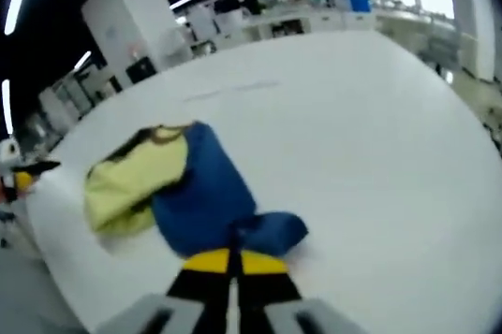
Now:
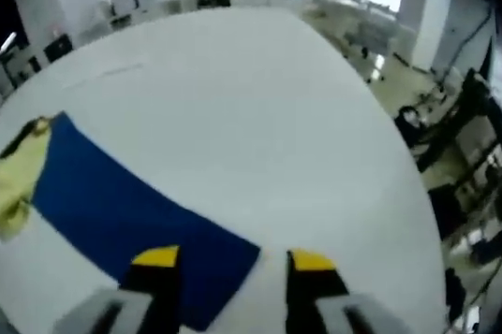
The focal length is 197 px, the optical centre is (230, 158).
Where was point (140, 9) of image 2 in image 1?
[222, 35]
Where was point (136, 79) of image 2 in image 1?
[280, 98]
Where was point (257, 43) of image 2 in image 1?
[377, 69]
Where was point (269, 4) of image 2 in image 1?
[346, 26]
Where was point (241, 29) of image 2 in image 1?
[353, 54]
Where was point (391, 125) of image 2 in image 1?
[490, 143]
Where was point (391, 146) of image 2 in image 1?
[493, 160]
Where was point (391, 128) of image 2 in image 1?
[490, 146]
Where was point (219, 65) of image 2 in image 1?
[360, 90]
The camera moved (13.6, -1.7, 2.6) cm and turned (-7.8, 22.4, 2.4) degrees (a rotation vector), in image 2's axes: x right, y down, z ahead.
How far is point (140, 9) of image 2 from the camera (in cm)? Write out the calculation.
Match in image 1: (222, 35)
Lens distortion: too large to triangulate
Depth by eye ≈ 162.6 cm
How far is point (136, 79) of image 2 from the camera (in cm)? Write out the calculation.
Match in image 1: (280, 98)
Lens distortion: too large to triangulate
Depth by eye ≈ 34.1 cm
